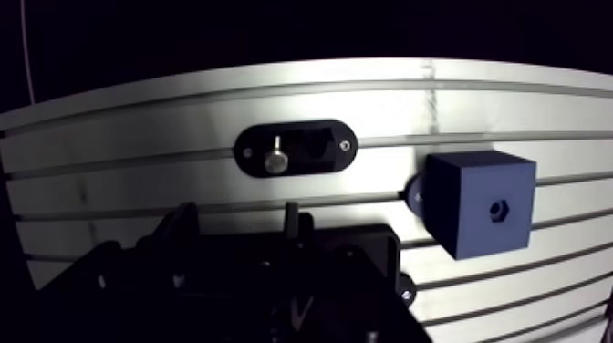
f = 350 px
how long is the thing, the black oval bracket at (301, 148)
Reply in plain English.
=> The estimated length of the black oval bracket at (301, 148) is 103 millimetres.
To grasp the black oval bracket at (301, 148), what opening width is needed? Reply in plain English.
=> The real width of the black oval bracket at (301, 148) is roughly 44 millimetres.
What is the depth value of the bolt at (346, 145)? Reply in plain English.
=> Along the camera's viewing axis, the bolt at (346, 145) is 291 millimetres out.
